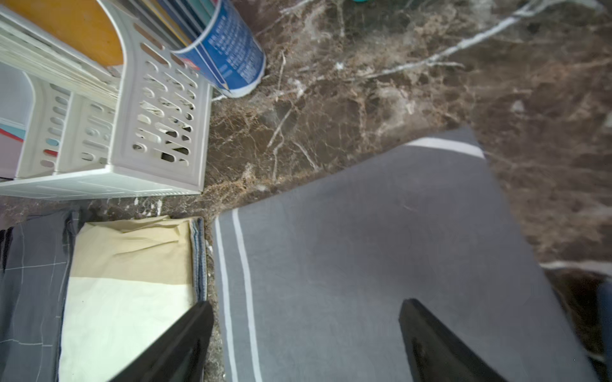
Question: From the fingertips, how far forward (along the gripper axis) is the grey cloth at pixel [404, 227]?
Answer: 7.4 cm.

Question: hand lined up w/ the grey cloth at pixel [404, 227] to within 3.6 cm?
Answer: No.

